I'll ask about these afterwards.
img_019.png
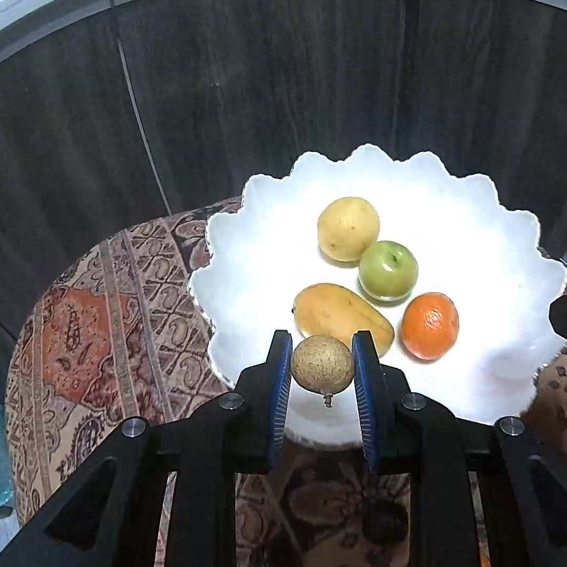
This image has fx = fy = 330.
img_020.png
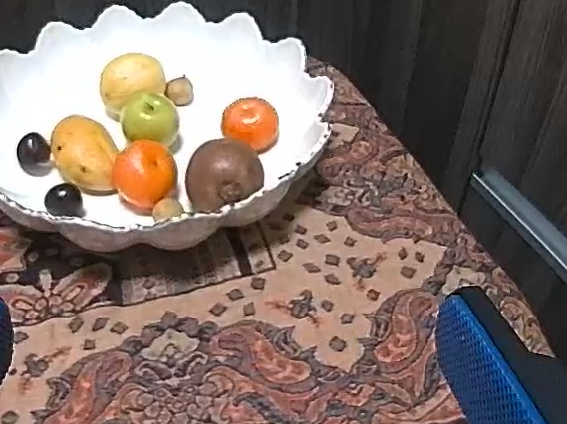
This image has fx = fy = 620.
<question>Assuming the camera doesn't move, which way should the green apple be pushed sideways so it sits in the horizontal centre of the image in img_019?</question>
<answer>left</answer>
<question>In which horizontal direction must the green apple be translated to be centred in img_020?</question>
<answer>right</answer>
